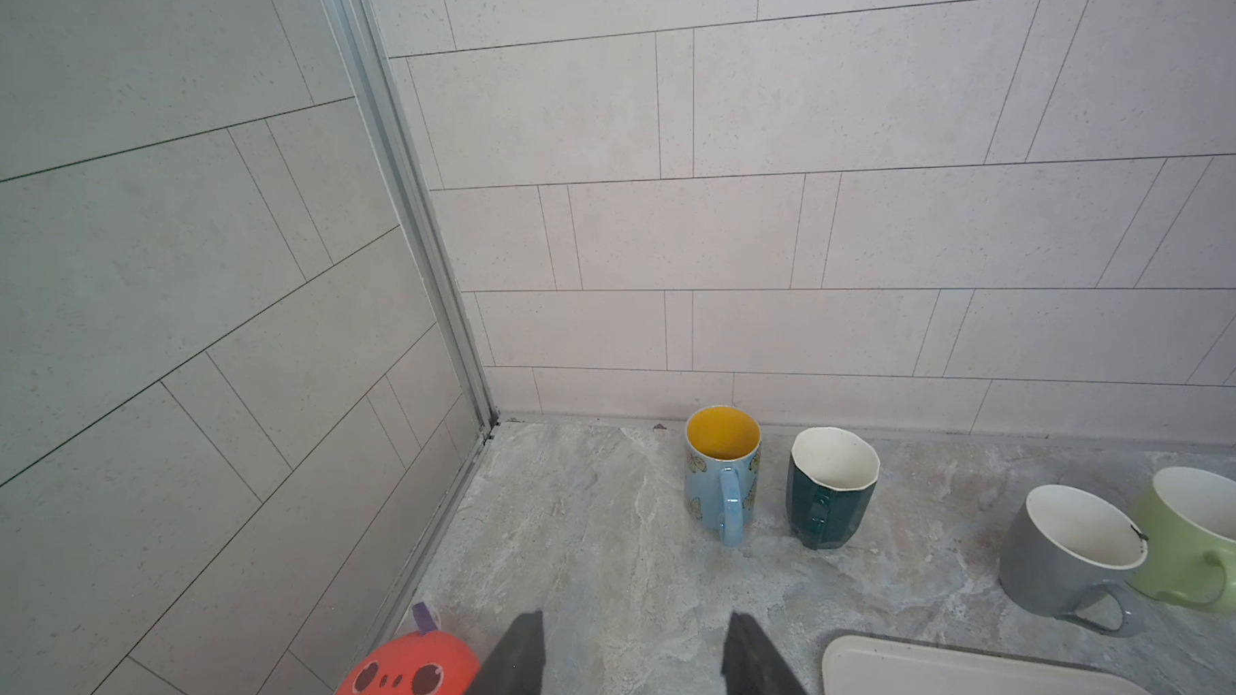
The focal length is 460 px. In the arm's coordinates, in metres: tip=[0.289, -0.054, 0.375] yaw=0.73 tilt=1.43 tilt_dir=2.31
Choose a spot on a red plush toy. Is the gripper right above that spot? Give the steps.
Red plush toy: pixel (404, 687)
Spot straight below the gripper: below the image
Offset right in the image ≈ -0.189 m
Offset up in the image ≈ 0.113 m
Image right, in the arm's axes = (cos(yaw), sin(yaw)) = (cos(0.73), sin(0.73)) = (0.745, 0.667)
Image up, in the arm's axes = (-sin(yaw), cos(yaw)) = (-0.667, 0.745)
Move = offset right × image right + offset up × image up = -0.189 × (0.745, 0.667) + 0.113 × (-0.667, 0.745) = (-0.216, -0.042) m
New position = tip + move = (0.289, -0.054) + (-0.216, -0.042) = (0.073, -0.096) m
Distance to move = √((-0.216)² + (-0.042)²) = 0.220 m
Lined up (within 0.02 m)? 0.220 ≥ 0.02, so no
